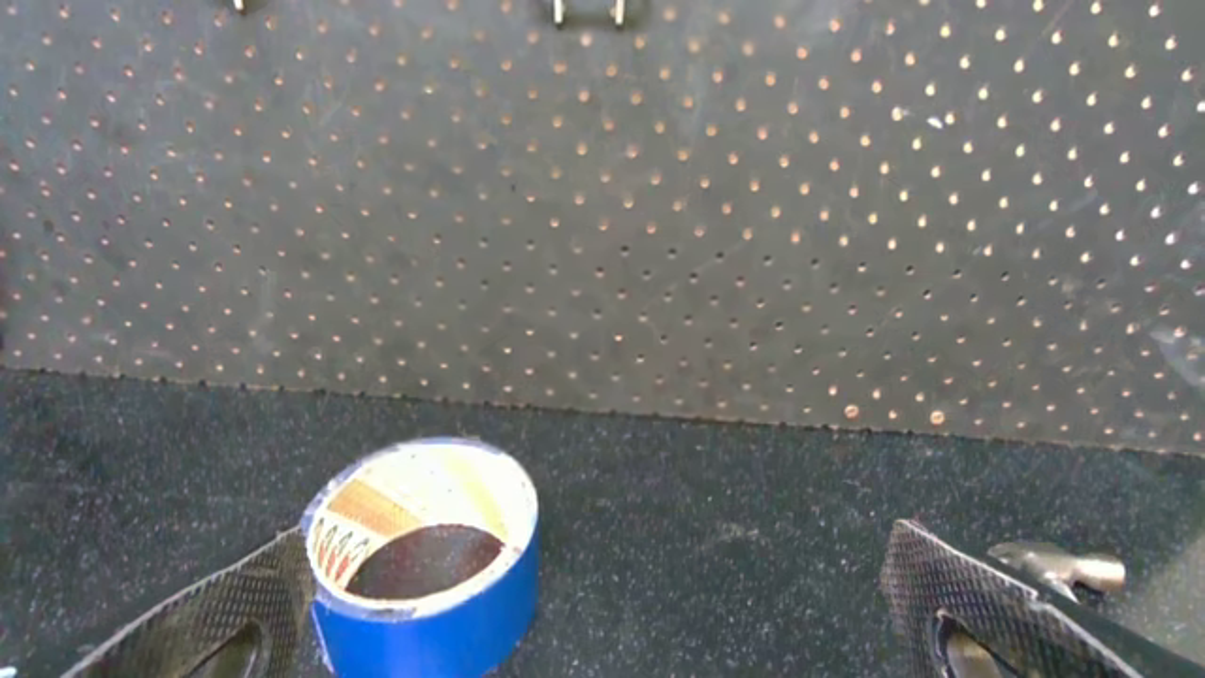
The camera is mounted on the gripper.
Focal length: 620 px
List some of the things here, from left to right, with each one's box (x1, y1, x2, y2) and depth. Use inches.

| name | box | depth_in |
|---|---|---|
| blue tape roll | [301, 439, 538, 678] | 8.4 |
| silver metal fitting | [988, 542, 1126, 601] | 10.9 |

